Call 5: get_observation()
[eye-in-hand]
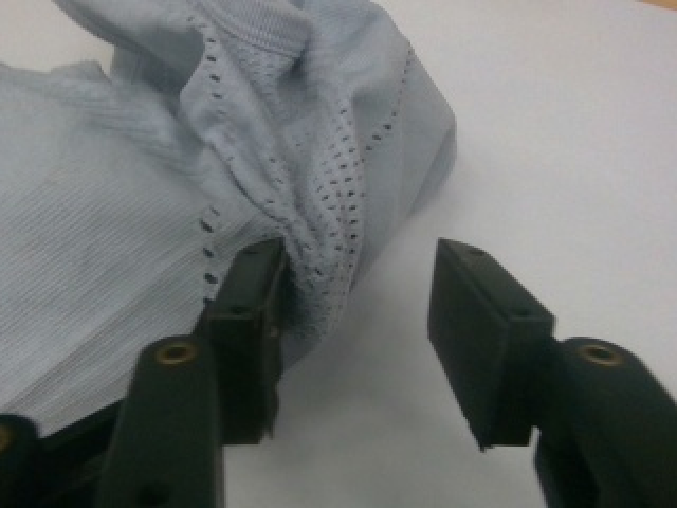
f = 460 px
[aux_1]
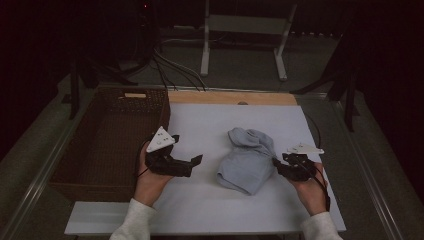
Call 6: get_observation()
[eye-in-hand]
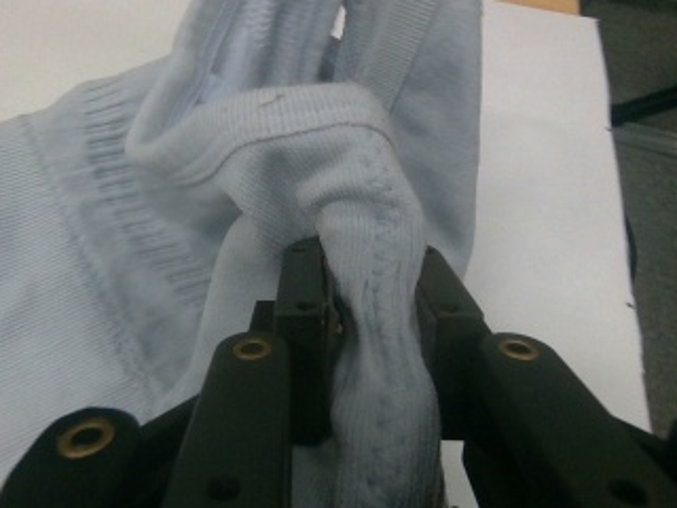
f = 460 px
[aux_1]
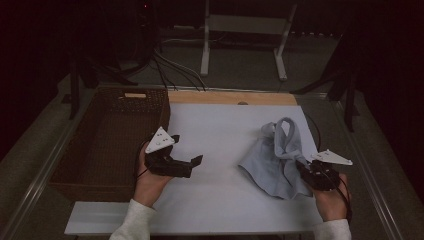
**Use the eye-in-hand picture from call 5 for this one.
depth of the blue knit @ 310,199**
It's roughly 10.5 centimeters from the lens.

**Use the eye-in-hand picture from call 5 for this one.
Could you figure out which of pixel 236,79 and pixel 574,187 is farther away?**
I'd go with pixel 574,187.

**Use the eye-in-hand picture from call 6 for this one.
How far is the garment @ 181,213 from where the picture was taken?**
Depth: 16.6 centimeters.

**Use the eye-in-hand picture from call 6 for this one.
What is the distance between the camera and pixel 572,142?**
Roughly 28.2 centimeters.

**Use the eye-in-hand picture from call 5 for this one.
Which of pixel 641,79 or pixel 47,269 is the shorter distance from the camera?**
That's pixel 47,269.

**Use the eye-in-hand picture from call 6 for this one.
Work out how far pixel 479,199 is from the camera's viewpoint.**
It's about 25.1 centimeters away.

